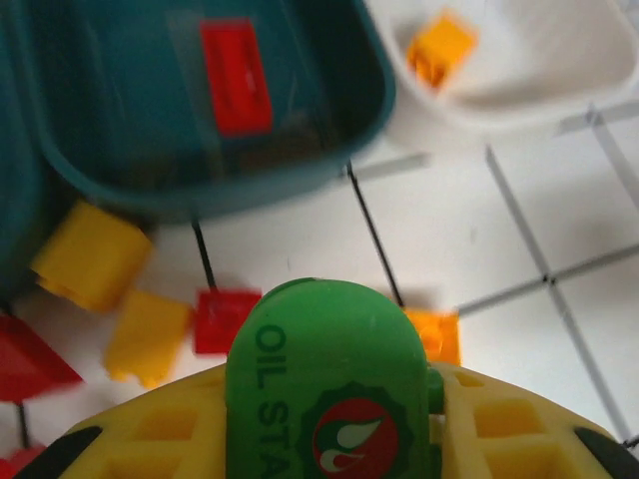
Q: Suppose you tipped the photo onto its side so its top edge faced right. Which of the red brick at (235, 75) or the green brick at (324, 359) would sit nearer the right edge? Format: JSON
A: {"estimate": "the red brick"}
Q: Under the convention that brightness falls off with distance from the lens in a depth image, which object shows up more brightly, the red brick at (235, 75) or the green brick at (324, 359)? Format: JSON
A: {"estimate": "the green brick"}
